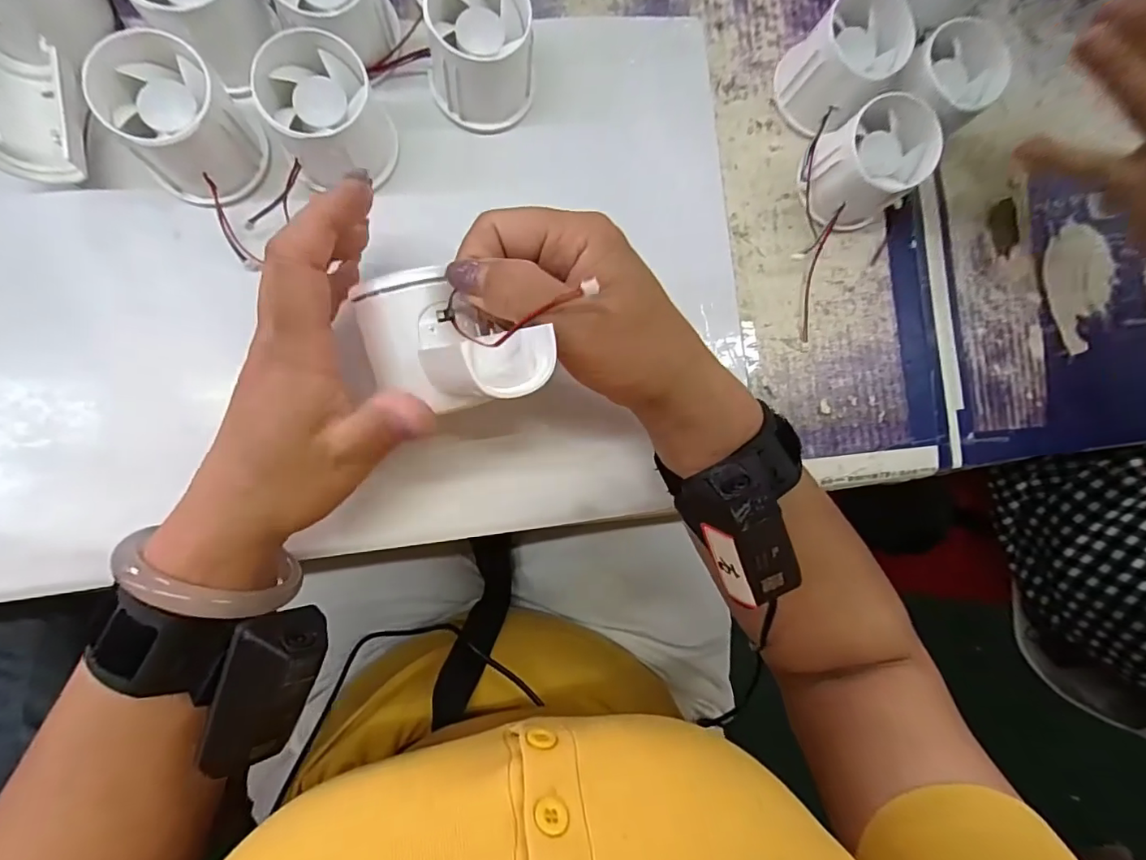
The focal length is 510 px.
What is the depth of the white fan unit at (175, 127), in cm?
24.7
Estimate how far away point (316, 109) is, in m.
0.234
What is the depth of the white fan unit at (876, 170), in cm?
29.4
